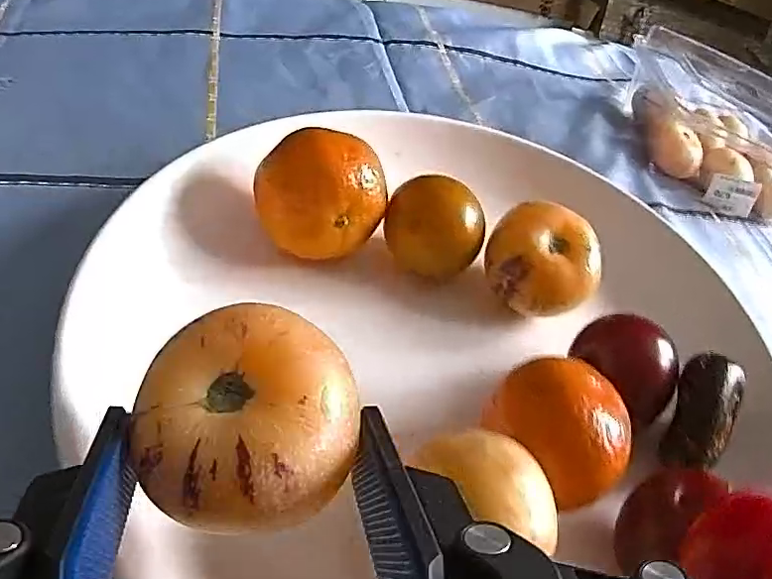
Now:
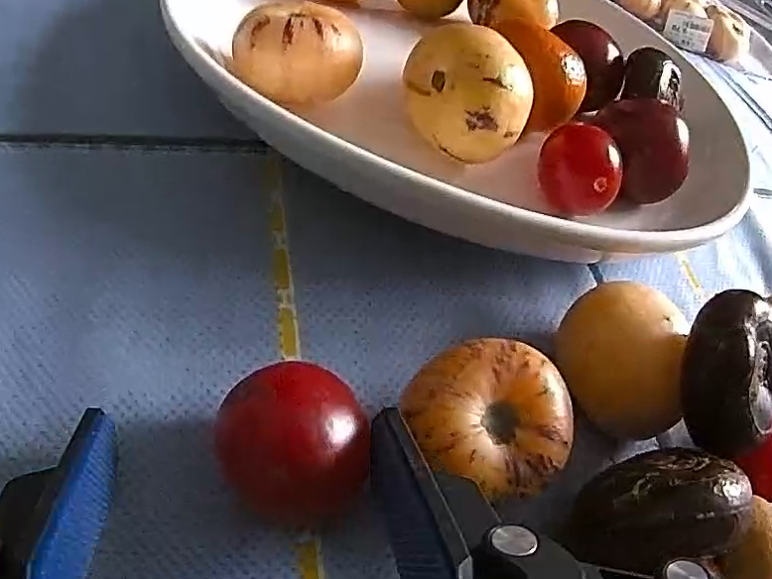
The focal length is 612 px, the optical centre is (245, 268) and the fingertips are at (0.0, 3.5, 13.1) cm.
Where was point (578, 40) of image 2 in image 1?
[621, 356]
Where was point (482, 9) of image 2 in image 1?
[505, 279]
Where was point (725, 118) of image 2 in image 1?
out of view
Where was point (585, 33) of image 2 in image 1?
[631, 338]
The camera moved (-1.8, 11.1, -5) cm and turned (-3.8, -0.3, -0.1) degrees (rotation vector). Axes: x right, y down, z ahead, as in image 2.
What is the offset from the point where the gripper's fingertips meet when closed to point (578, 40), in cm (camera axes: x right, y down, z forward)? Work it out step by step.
Same point in image 1: (621, 356)
Lens distortion: too large to triangulate
Depth ≈ 21.5 cm
Right of the camera ≈ 13.9 cm
Down from the camera ≈ -9.5 cm
From the fingertips = (right, down, depth) - fingertips = (13.9, -9.5, 21.5) - (0.0, 3.5, 13.1) = (13.9, -13.0, 8.4) cm
Between the fingers? no
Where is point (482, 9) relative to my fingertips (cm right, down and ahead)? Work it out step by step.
Same point in image 1: (505, 279)
Lens distortion: too large to triangulate
Depth ≈ 25.3 cm
Right of the camera ≈ 11.1 cm
Down from the camera ≈ -12.1 cm
From the fingertips = (right, down, depth) - fingertips = (11.1, -12.1, 25.3) - (0.0, 3.5, 13.1) = (11.1, -15.6, 12.2) cm
Between the fingers? no
